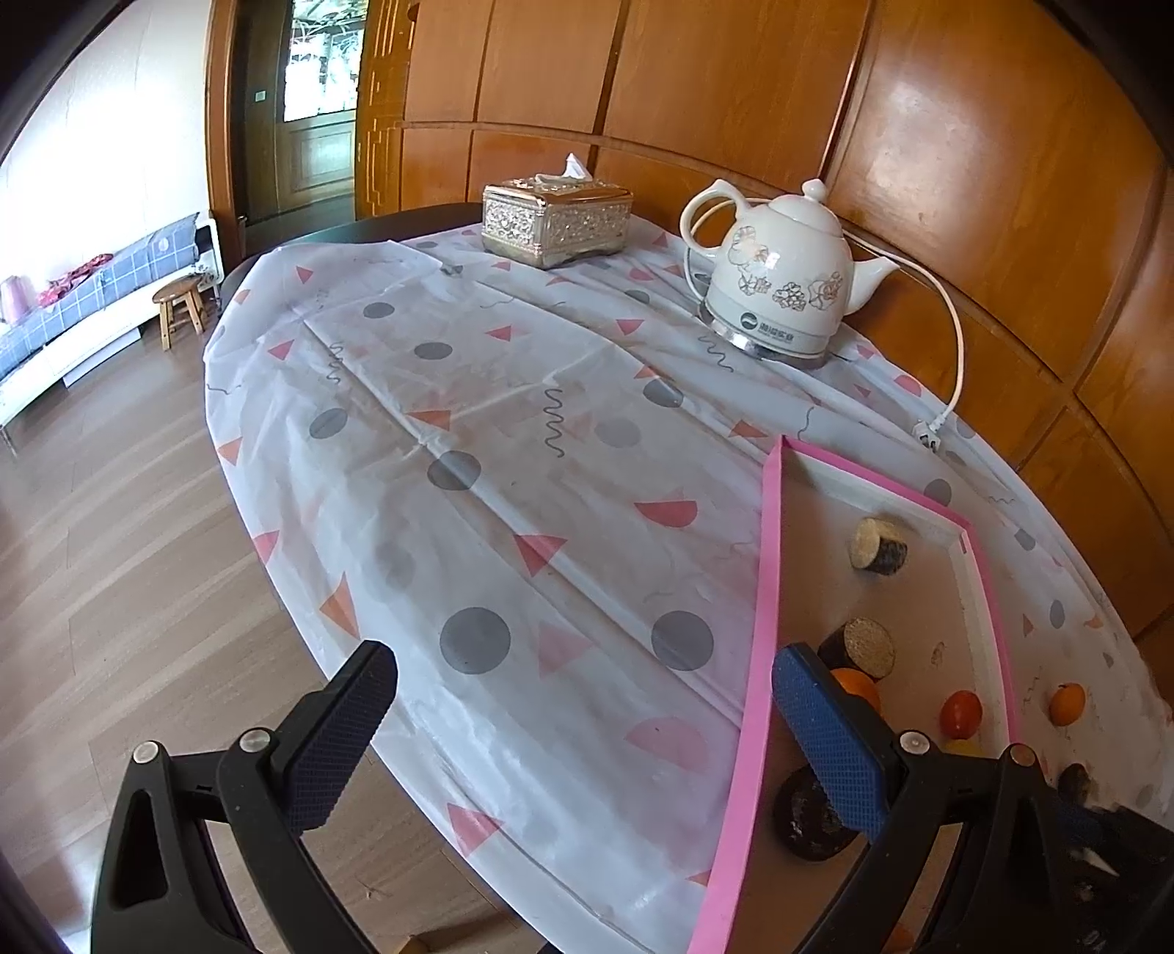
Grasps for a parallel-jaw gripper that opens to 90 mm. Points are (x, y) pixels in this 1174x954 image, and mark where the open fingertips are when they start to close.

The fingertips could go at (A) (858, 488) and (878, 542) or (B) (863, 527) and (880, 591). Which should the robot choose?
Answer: B

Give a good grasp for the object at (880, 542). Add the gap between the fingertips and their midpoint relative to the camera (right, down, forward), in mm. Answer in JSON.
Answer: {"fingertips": [[858, 519], [873, 597]], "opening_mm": 62, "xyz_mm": [175, 28, 240]}

